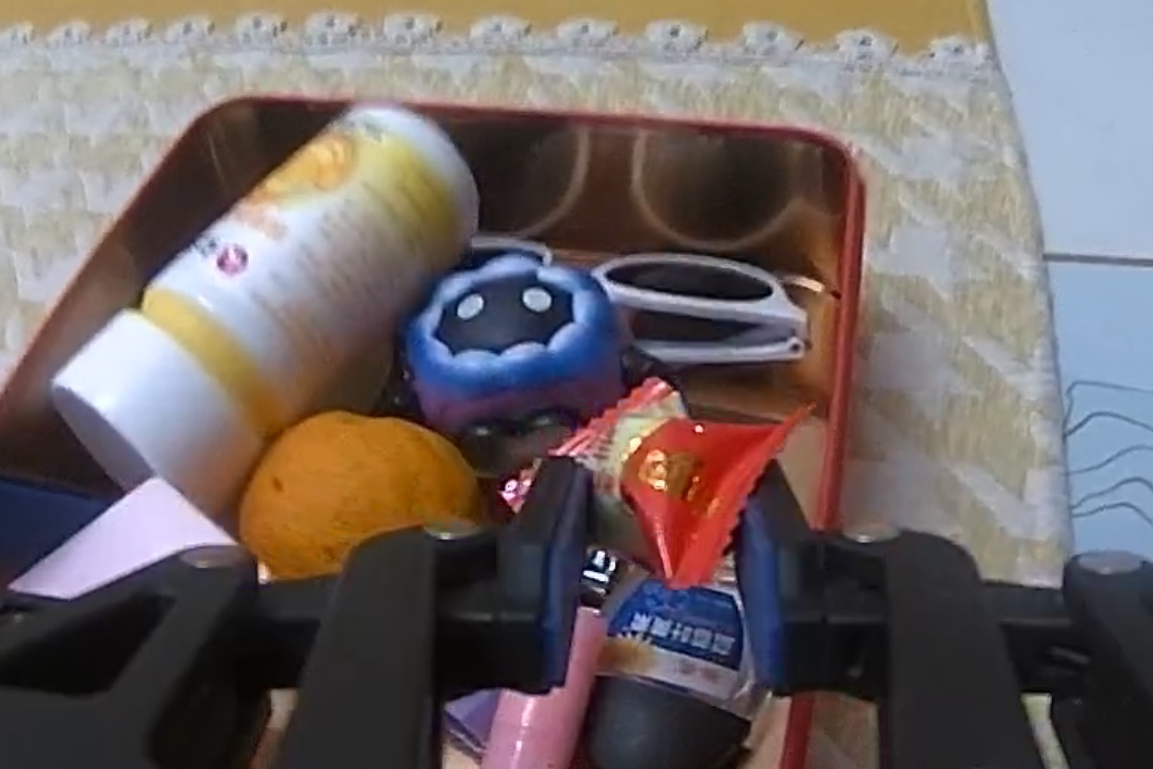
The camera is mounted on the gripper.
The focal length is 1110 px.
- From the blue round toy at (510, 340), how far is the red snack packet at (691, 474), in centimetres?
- 10.9 centimeters
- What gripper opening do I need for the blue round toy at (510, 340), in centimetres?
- 4.9 centimeters
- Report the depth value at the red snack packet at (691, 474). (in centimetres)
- 13.4 centimeters
